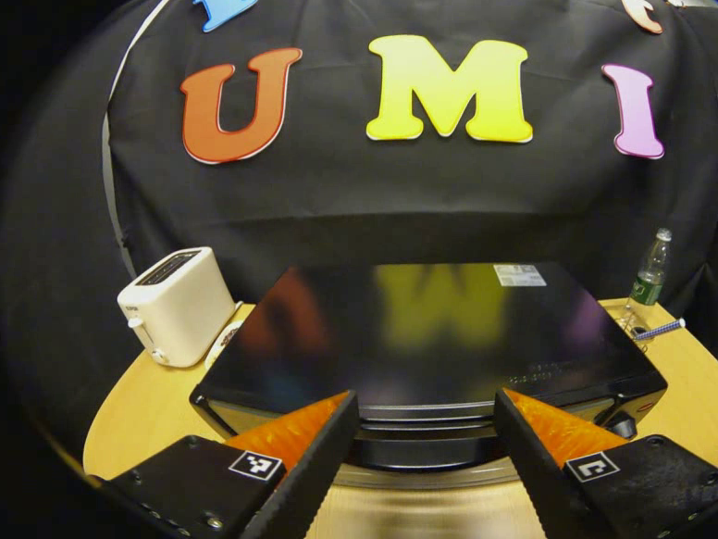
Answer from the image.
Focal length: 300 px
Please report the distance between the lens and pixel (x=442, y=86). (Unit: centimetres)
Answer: 46.1 cm
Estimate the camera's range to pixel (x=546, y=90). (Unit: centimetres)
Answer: 41.3 cm
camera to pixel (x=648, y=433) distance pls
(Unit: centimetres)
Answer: 16.0 cm
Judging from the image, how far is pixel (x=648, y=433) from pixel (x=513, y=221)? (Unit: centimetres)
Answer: 50.1 cm
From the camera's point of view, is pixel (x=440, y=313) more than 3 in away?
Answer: yes
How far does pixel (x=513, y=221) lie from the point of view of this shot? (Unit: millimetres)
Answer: 530 mm
